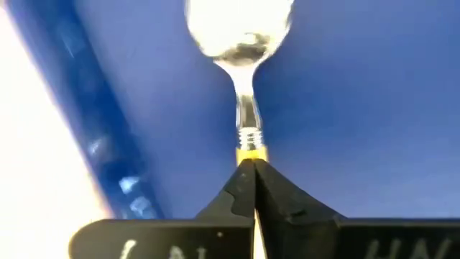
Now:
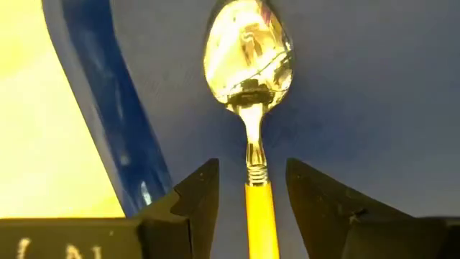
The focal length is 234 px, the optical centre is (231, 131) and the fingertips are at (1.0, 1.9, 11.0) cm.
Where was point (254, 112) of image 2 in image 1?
[244, 69]
